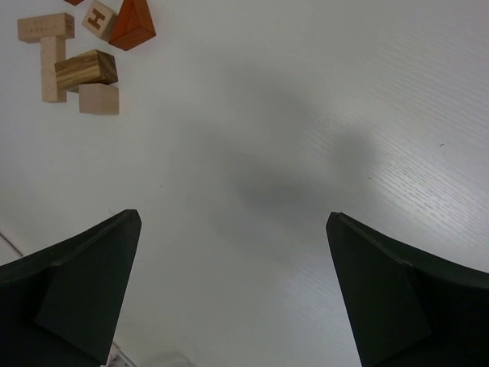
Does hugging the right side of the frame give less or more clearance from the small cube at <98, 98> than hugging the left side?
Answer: more
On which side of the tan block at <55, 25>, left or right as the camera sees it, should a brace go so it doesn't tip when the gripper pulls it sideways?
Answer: right
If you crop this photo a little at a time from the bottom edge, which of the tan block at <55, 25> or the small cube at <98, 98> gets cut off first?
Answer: the small cube
